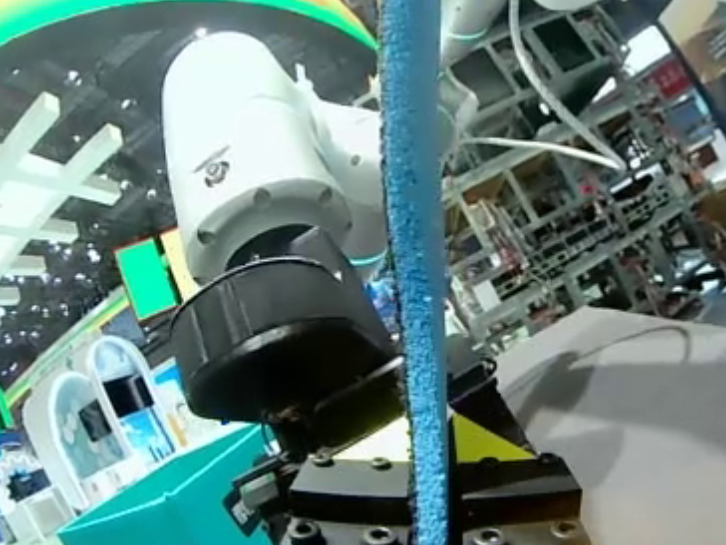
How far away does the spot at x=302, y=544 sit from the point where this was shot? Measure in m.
Approximately 0.067 m
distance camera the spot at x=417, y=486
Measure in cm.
Approximately 7.4 cm
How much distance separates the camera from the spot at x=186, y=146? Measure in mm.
Approximately 213 mm
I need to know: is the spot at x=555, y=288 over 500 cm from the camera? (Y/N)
N
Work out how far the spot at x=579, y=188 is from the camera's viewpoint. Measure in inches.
Approximately 84.8 in
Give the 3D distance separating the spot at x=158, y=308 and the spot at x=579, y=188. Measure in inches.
Approximately 278.7 in
